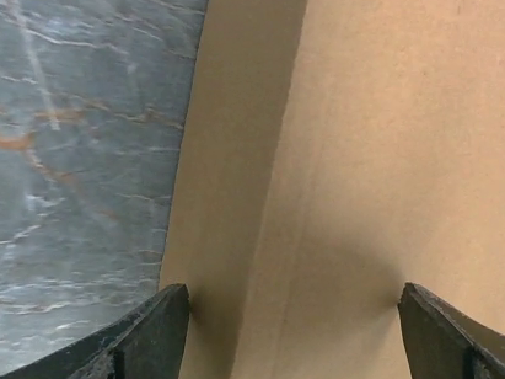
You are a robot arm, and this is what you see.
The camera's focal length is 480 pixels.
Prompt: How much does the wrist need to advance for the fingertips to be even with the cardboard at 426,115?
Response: 4 centimetres.

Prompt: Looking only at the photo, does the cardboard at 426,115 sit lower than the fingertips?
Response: No.

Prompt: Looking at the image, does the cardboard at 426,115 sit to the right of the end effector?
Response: Yes.

